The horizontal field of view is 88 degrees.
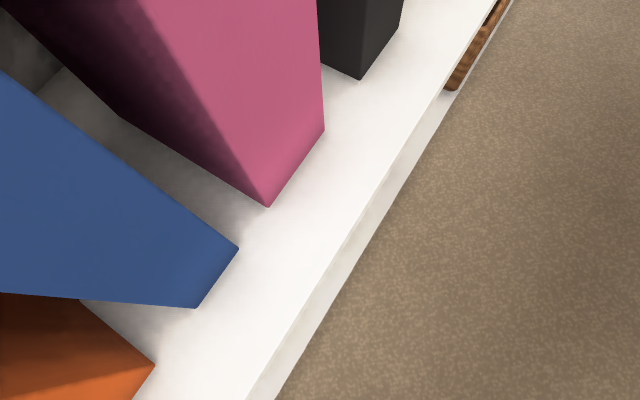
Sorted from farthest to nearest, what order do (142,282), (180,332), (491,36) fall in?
(491,36), (180,332), (142,282)

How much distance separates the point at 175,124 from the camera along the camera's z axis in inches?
7.30

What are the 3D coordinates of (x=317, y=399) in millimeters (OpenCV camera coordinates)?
(-4, 359, 596)

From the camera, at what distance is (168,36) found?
9.9cm

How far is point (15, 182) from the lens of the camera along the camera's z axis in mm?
83

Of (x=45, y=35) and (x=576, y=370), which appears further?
(x=576, y=370)

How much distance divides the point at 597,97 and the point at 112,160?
101.2cm

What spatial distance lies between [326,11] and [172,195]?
7.04 inches

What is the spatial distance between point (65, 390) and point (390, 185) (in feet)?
1.94

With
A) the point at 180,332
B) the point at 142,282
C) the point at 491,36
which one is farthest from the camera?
the point at 491,36

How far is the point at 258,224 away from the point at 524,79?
842 millimetres

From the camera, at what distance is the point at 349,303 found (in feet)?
2.13

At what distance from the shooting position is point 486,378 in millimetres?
594

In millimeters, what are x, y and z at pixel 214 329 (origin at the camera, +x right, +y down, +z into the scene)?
(-70, 87, 222)

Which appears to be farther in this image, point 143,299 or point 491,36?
point 491,36

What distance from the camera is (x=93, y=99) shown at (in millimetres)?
293

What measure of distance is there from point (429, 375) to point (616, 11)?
1028 mm

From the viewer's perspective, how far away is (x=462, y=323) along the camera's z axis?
0.63 m

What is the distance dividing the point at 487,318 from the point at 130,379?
2.040 ft

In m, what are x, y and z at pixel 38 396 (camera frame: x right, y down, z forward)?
(-0.111, 0.078, 0.131)

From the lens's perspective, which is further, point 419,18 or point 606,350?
point 606,350

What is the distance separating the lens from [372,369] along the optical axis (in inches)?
23.94

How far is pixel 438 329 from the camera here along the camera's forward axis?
0.63m
